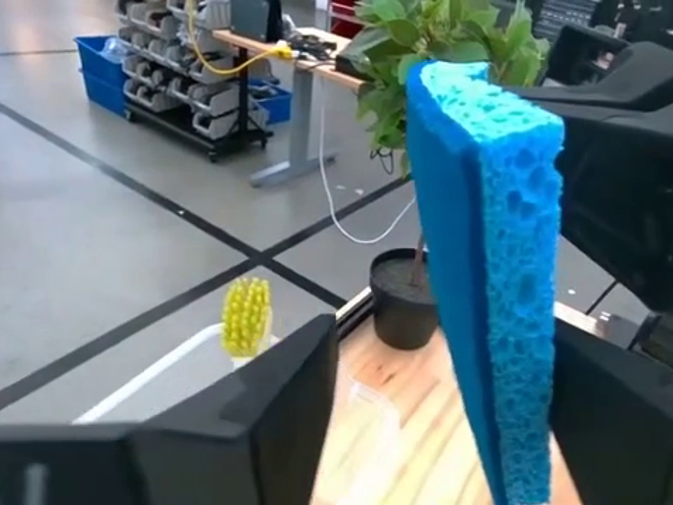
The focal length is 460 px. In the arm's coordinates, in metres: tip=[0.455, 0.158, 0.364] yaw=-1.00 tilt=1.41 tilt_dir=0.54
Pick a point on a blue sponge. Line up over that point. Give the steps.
Blue sponge: at (484, 138)
Going straight down, the gripper lands at: (438, 337)
Gap right in the image ≈ -0.008 m, after correcting for the viewing angle (in raw pixels, the point is right of the landing spot)
Gap up in the image ≈ -0.021 m, after correcting for the viewing angle (in raw pixels, the point is above the landing spot)
Image right, in the arm's axes = (cos(yaw), sin(yaw)) = (cos(-1.00), sin(-1.00)) = (0.540, -0.841)
Image up, in the arm's axes = (-sin(yaw), cos(yaw)) = (0.841, 0.540)
Move = gap right * image right + gap up * image up = -0.008 * (0.540, -0.841) + (-0.021) * (0.841, 0.540) = (-0.022, -0.005) m
Goal = tip + move = (0.455, 0.158) + (-0.022, -0.005) = (0.433, 0.153) m
Distance to move = sqrt((-0.022)^2 + (-0.005)^2) = 0.023 m
Lined up before the move (within 0.02 m)? 0.023 >= 0.02, so no
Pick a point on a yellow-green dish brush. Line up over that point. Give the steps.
Yellow-green dish brush: at (246, 305)
Going straight down, the gripper lands at: (438, 337)
Gap right in the image ≈ -0.102 m
Gap up in the image ≈ 0.208 m
Image right, in the arm's axes = (cos(yaw), sin(yaw)) = (cos(-1.00), sin(-1.00)) = (0.540, -0.841)
Image up, in the arm's axes = (-sin(yaw), cos(yaw)) = (0.841, 0.540)
Move = gap right * image right + gap up * image up = -0.102 * (0.540, -0.841) + 0.208 * (0.841, 0.540) = (0.120, 0.198) m
Goal = tip + move = (0.455, 0.158) + (0.120, 0.198) = (0.575, 0.356) m
Distance to move = sqrt(0.120^2 + 0.198^2) = 0.232 m
Lined up before the move (within 0.02 m)? 0.232 >= 0.02, so no
